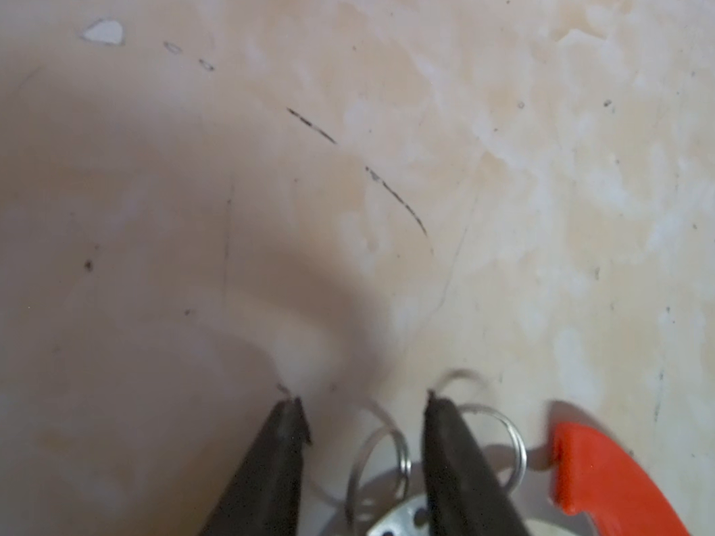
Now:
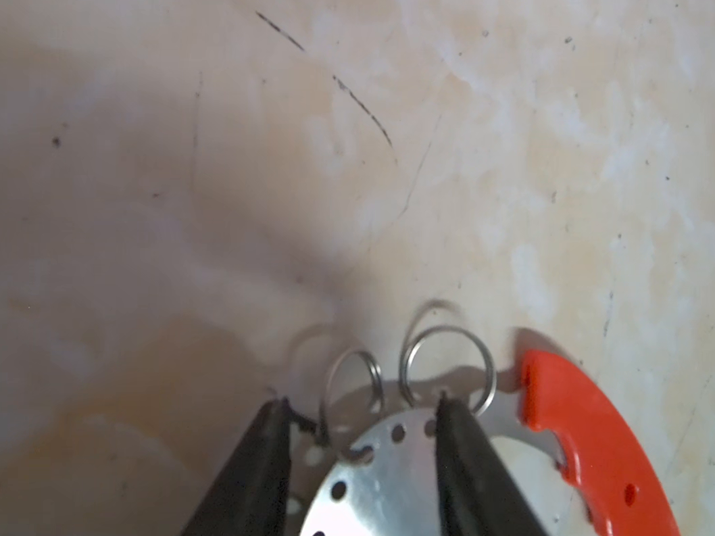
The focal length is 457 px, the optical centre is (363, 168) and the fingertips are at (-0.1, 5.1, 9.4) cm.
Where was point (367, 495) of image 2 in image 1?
out of view
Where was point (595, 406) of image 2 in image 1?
[635, 484]
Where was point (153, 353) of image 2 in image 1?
[184, 480]
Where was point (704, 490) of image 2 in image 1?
out of view
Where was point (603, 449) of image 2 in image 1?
[645, 533]
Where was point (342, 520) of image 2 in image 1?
out of view
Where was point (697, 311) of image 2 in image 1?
out of view
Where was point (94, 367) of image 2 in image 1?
[126, 501]
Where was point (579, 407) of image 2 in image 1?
[617, 485]
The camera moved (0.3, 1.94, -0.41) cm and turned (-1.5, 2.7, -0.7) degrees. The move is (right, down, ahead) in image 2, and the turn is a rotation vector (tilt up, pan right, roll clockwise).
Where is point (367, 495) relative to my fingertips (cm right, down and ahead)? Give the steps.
In image 1: out of view, so can't triangulate
Depth by eye ~ 10.4 cm
Right of the camera ~ 0.1 cm
Down from the camera ~ 7.0 cm
Offset = (right, down, depth) - fingertips = (0.1, 7.0, 10.4) - (-0.1, 5.1, 9.4) = (0.2, 1.9, 1.0) cm
Between the fingers? no
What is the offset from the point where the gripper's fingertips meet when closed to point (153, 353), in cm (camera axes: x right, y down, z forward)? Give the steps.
In image 1: (184, 480)
Lens distortion: small
Without the rotation = (184, 480) rotated by (1.5, -2.7, 0.7) degrees = (158, 466)
Shift in y = 466 - 353 = 113 px
Pixels from centre = 466 - 168 = 298 px
Depth = (focal length * move down - pixels from centre * move ahead) / shift = (457 * 1.94 - 298 * (-0.41)) / 113 = (886.58 - (-122.18)) / 113 = 1008.76 / 113 = 8.9 cm
Right of the camera ~ -4.1 cm
Down from the camera ~ 3.4 cm
Offset = (right, down, depth) - fingertips = (-4.1, 3.4, 8.9) - (-0.1, 5.1, 9.4) = (-4.0, -1.7, -0.5) cm
Between the fingers? maybe
